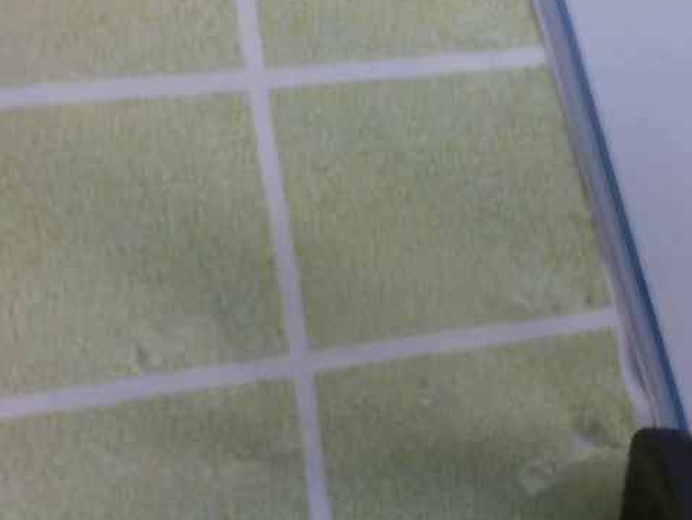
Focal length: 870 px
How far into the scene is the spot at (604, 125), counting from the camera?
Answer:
6.1 inches
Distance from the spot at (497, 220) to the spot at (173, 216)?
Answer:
2.2 inches
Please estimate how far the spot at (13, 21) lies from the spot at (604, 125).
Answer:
4.0 inches
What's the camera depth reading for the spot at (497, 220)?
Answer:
5.9 inches
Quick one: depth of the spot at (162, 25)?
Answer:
5.7 inches
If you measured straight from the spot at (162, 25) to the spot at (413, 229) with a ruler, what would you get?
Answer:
2.1 inches
